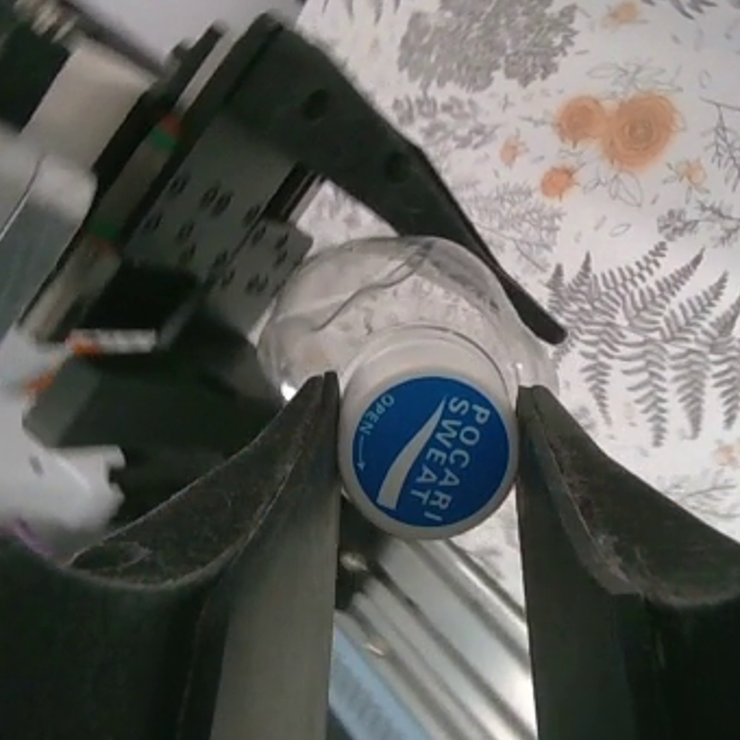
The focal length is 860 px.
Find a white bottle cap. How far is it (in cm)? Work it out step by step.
Location: (427, 427)
Edge pixels: (340, 433), (516, 433)
Span in the image = 516 − 340 = 176 px
Physical span ≈ 2.5 cm
Depth = focal length × physical span ÷ span in the image = 860 × 2.5 ÷ 176 = 12.2 cm
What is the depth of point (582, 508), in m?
0.09
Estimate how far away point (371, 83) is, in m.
0.64
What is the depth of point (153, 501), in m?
0.47
